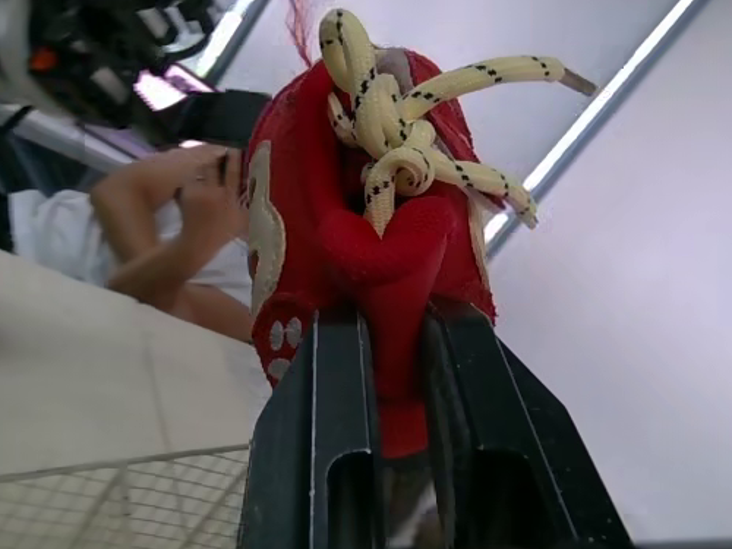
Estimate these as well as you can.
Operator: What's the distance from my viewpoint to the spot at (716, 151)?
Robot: 98.2 cm
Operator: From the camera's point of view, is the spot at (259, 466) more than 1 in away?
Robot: yes
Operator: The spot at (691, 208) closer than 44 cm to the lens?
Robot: no
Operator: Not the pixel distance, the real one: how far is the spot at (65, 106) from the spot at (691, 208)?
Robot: 96.9 cm
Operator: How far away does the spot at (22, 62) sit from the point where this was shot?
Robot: 29.7 cm
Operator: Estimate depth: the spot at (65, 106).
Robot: 31.3 cm
